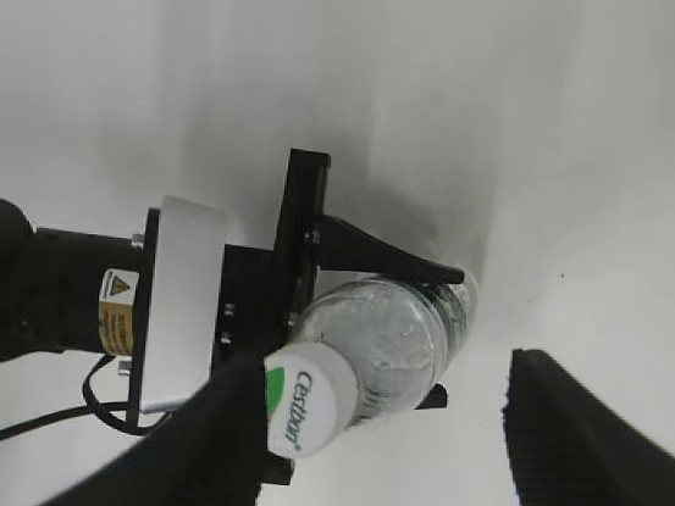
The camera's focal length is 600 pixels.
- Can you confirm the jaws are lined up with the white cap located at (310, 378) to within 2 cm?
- no
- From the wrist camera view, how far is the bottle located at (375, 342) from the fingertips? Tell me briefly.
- About 10.8 cm.
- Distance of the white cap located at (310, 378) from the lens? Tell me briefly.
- 17.0 cm from the camera.
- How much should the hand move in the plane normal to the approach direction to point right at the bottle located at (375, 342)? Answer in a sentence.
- Shift 0.3 cm to the left and 4.6 cm down.
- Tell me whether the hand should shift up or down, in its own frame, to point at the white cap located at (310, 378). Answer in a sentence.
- Move the gripper down.
